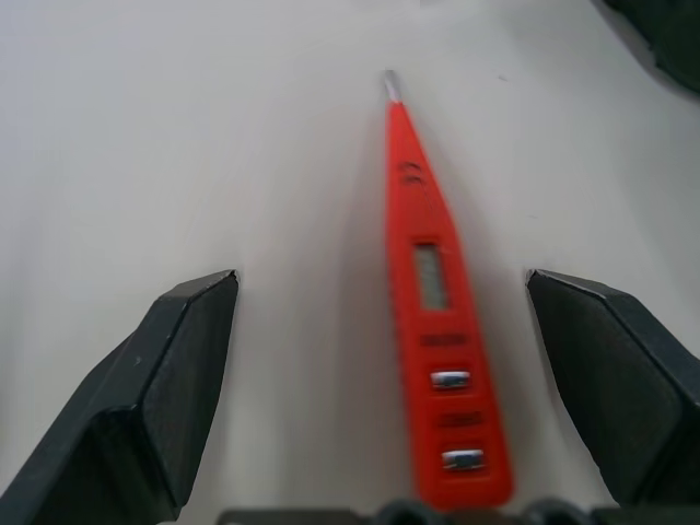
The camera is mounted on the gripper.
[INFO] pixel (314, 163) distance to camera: 4.9 inches
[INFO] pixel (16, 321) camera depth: 4.1 inches
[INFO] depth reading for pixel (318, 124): 5.2 inches
